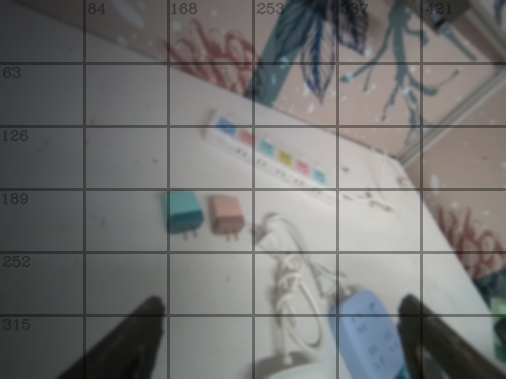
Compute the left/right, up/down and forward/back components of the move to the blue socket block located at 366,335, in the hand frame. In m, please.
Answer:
0.121 metres right, 0.251 metres down and 0.138 metres forward
